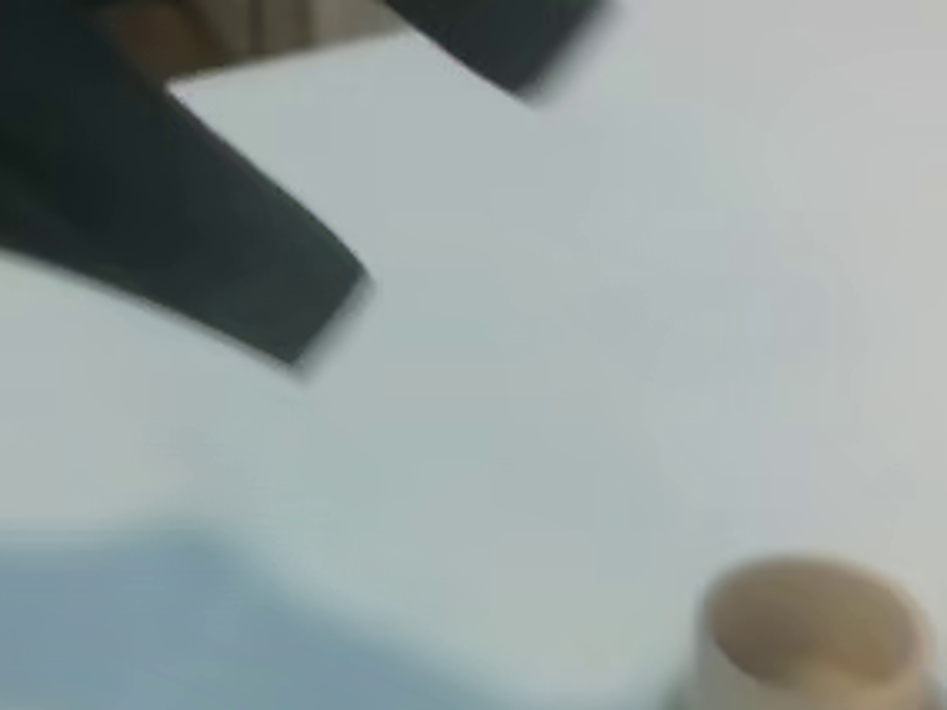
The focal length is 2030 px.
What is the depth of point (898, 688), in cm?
45.7
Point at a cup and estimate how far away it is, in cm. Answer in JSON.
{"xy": [805, 701], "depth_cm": 45.9}
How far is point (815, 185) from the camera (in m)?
0.71
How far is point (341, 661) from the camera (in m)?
0.54
